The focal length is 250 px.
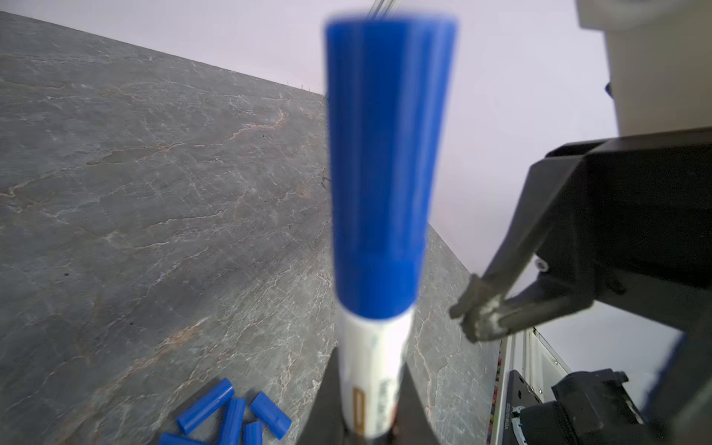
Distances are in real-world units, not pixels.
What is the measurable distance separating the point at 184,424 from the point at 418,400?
18.3 cm

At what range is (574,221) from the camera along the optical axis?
10.4 cm

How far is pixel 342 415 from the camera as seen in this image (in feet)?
0.198

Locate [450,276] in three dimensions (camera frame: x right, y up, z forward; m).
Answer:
(0.184, -0.109, 0.518)

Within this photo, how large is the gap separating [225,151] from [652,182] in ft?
1.311

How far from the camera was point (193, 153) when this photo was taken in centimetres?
31.4

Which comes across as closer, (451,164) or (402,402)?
(402,402)

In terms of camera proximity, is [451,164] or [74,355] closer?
[74,355]

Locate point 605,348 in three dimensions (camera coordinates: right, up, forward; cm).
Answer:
(54.4, -26.9, 55.6)

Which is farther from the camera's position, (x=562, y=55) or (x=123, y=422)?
(x=562, y=55)

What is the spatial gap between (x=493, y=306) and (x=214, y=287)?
0.778 feet

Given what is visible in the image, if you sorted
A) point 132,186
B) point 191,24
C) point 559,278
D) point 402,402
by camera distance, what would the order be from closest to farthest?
point 402,402
point 559,278
point 132,186
point 191,24

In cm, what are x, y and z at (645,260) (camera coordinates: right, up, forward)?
(11.6, -1.6, 10.2)

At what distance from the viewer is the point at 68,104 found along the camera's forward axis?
0.257m

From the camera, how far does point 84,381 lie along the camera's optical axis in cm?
15.8

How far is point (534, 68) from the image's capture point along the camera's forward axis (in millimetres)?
505

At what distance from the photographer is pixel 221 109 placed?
399mm

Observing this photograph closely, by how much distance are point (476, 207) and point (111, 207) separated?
628mm

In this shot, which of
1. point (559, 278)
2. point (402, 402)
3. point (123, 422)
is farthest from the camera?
point (123, 422)

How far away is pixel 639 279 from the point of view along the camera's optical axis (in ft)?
0.335

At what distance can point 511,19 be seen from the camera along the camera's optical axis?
51.3 centimetres

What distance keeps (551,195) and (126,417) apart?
0.264 metres

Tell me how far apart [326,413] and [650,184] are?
0.427 feet
